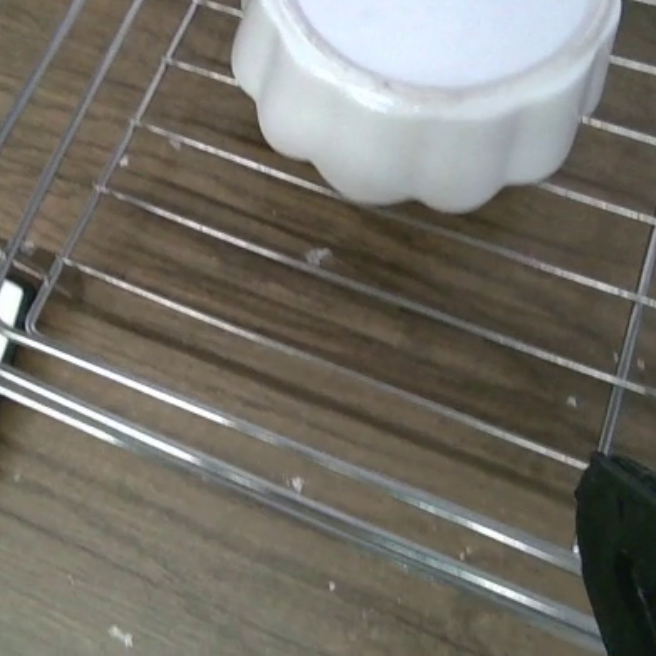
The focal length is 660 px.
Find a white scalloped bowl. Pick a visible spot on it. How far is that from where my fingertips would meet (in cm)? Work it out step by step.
Where the fingertips would meet: pixel (273, 495), depth ≈ 9.5 cm
White scalloped bowl: pixel (427, 32), depth ≈ 20.3 cm
Forward = object depth - fingertip depth = 20.3 - 9.5 = 10.8 cm
Right of the fingertips ≈ 5.0 cm
Down from the fingertips ≈ -10.5 cm
Distance = √(forward² + right² + down²) = √(10.8² + 5.0² + (-10.5)²) = 15.9 cm
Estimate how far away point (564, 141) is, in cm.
21.9
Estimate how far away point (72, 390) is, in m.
0.25
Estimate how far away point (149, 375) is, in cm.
24.7
